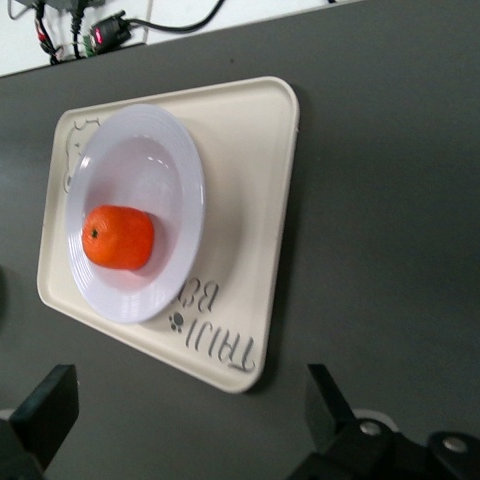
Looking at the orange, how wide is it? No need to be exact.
roughly 7 centimeters
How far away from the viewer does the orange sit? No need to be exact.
roughly 37 centimeters
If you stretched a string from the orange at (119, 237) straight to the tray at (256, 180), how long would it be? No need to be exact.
roughly 14 centimeters
